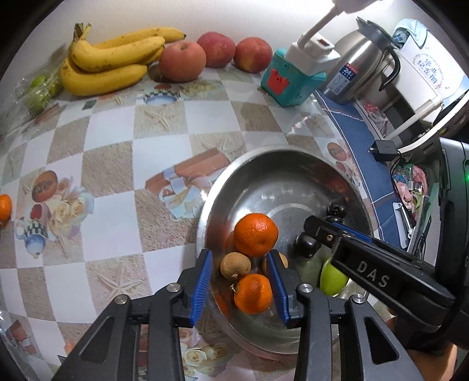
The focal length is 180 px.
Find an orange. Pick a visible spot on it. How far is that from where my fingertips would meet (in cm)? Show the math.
Where the fingertips would meet: at (237, 253), depth ≈ 13.1 cm
Orange: at (256, 233), depth ≈ 14.6 cm
Ahead = object depth - fingertip depth = 14.6 - 13.1 = 1.5 cm
Right of the fingertips ≈ 1.6 cm
Down from the fingertips ≈ -1.3 cm
Distance = sqrt(ahead^2 + right^2 + down^2) = sqrt(1.5^2 + 1.6^2 + (-1.3)^2) = 2.5 cm
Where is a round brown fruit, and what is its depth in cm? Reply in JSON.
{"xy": [235, 266], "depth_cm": 14.4}
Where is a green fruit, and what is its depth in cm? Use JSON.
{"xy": [333, 281], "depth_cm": 16.3}
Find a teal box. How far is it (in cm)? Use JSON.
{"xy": [290, 88], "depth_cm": 23.0}
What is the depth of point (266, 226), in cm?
14.9
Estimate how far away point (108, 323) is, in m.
0.046
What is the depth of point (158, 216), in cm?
15.8
